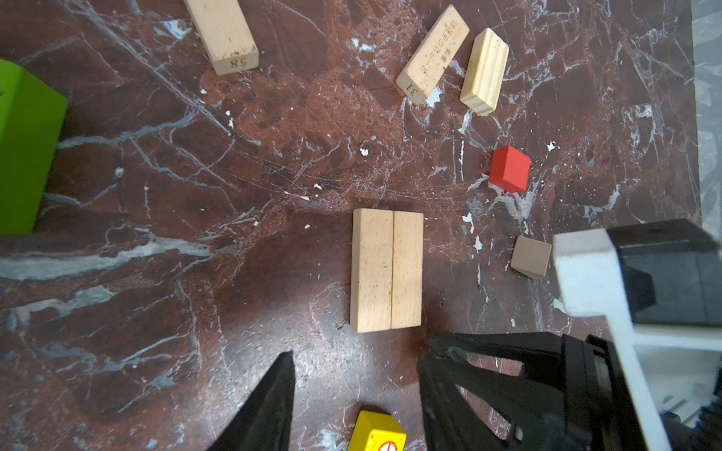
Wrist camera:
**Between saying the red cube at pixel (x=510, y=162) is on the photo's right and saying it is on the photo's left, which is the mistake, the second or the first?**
the second

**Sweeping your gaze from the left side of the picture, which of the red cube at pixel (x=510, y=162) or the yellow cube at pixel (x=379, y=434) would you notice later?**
the red cube

